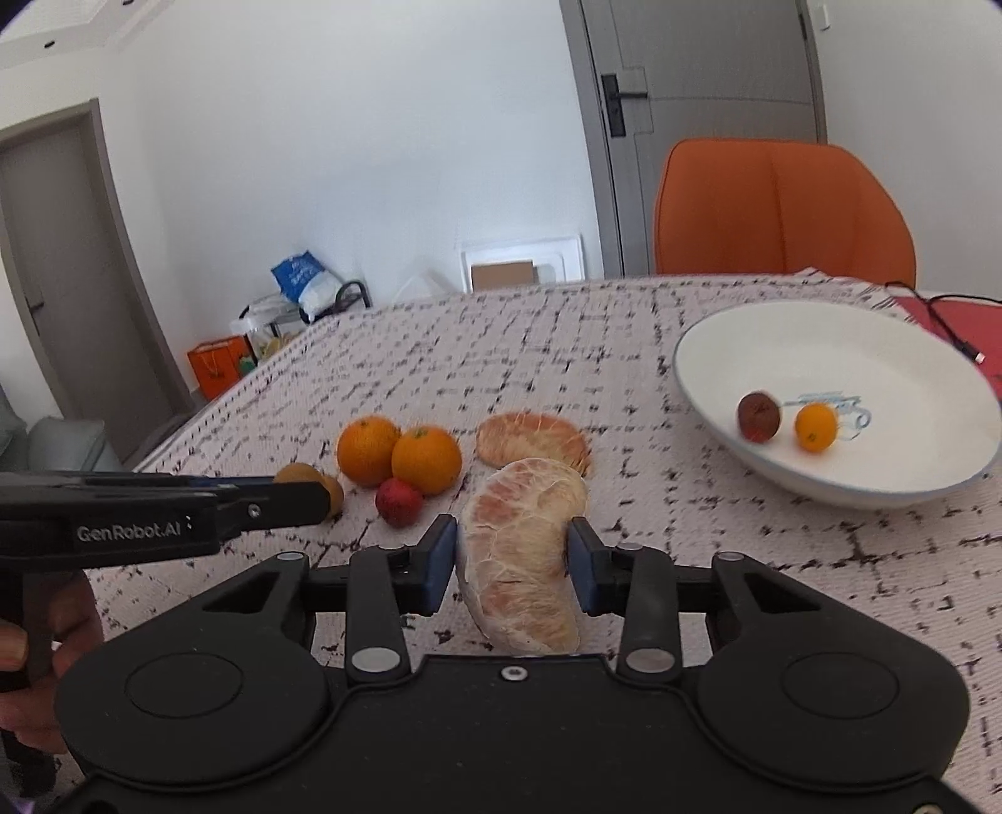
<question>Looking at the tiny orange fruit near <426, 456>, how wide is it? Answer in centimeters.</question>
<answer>The tiny orange fruit near <426, 456> has a width of 3.7cm.</answer>
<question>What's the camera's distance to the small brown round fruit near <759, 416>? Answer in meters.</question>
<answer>Measured from the camera, the small brown round fruit near <759, 416> is 0.218m away.</answer>
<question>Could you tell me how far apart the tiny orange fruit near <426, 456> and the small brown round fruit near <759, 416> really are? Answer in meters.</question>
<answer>The small brown round fruit near <759, 416> lies at a distance from the tiny orange fruit near <426, 456> of about 0.174m.</answer>
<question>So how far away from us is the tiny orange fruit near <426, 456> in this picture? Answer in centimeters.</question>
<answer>In camera coordinates, the tiny orange fruit near <426, 456> has a depth of 23.9cm.</answer>
